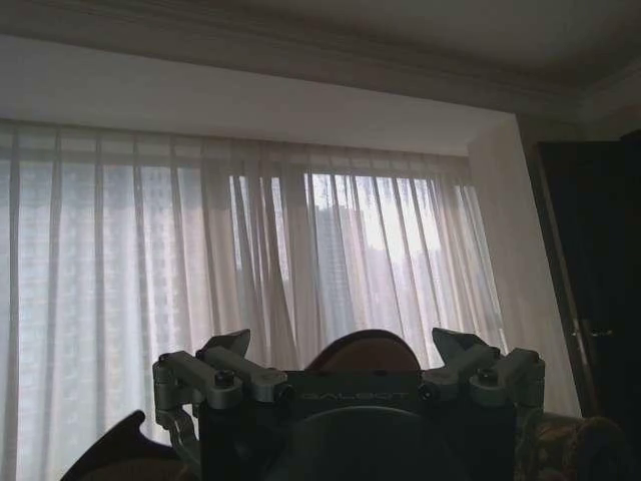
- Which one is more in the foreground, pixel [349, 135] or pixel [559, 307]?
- Pixel [559, 307], by the look of it.
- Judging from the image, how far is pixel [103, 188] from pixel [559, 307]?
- About 2.66 metres.
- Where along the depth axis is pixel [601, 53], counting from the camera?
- Roughly 2.31 metres.
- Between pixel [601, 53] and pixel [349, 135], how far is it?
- Looks like 1.55 metres.
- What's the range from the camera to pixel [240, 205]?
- About 2.54 metres from the camera.
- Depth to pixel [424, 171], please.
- Looks like 3.30 metres.
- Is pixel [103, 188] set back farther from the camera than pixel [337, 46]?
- Yep
